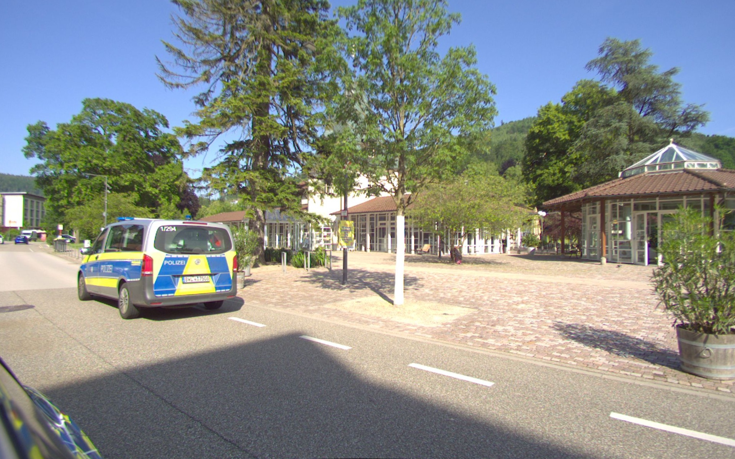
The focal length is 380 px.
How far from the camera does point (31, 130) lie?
188 feet

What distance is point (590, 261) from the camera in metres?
21.0

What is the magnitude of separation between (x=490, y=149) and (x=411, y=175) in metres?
1.98

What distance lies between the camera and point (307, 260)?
1818 centimetres

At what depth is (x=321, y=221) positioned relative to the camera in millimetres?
16641

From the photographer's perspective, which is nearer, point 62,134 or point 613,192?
point 613,192

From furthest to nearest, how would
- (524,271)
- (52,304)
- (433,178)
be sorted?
(524,271), (52,304), (433,178)

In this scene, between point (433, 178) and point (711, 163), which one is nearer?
point (433, 178)

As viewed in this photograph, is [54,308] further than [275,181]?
No

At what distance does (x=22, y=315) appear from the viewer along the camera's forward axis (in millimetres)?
7299

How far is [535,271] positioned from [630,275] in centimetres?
330

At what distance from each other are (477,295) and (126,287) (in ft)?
25.7

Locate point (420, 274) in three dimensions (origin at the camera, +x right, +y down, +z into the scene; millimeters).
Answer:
(2306, 1755, 14948)

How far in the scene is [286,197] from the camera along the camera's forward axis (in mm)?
16311

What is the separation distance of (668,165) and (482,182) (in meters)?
9.42

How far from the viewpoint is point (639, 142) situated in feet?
109

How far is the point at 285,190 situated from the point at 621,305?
1279 cm

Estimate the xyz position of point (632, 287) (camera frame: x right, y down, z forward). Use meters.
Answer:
(7.52, 1.61, 10.59)

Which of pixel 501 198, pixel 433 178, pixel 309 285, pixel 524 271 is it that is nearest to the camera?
pixel 433 178

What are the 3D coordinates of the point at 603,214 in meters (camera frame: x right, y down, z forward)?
(13.32, -0.72, 21.00)

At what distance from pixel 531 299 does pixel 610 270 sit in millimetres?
10215

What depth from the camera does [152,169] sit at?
55047 mm

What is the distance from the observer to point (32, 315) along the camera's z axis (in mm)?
7295
